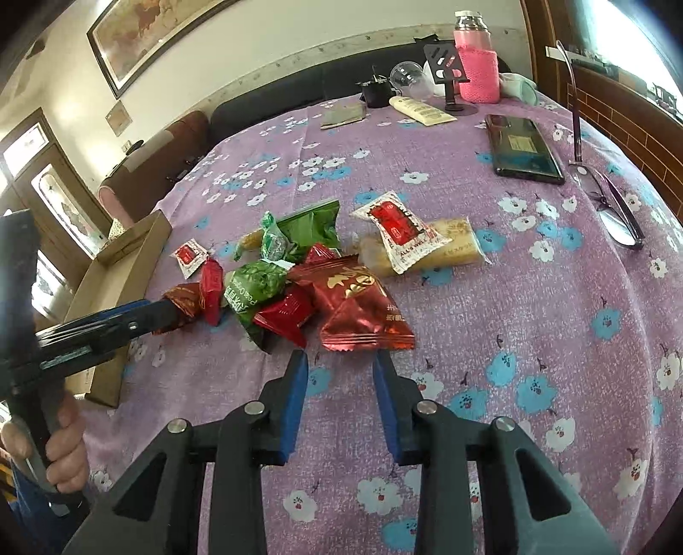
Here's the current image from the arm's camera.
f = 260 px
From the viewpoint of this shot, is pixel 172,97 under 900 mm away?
No
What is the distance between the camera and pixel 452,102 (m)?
0.337 m
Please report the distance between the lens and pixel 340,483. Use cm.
9.9 cm
